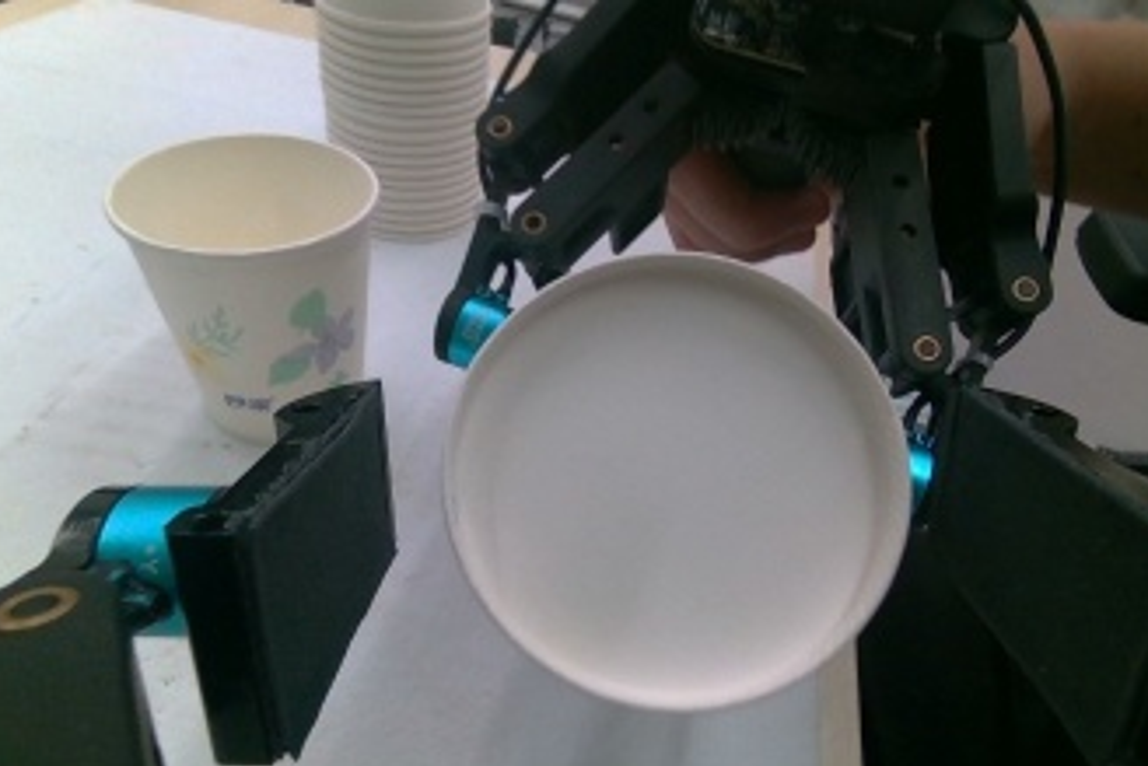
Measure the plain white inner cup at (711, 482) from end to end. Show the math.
Actual size ≈ 6.4 cm
Endpoints: (446, 482), (908, 482)
Apparent size = 908 - 446 = 462 px
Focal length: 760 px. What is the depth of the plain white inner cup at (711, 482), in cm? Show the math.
Depth = focal length · actual size / apparent size = 760 · 6.4 / 462 = 10.5 cm
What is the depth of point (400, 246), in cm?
35.0
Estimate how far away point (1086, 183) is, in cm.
26.7
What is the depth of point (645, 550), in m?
0.109
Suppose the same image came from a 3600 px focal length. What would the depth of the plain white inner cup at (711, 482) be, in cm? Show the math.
Depth = focal length · actual size / apparent size = 3600 · 6.4 / 462 = 49.9 cm
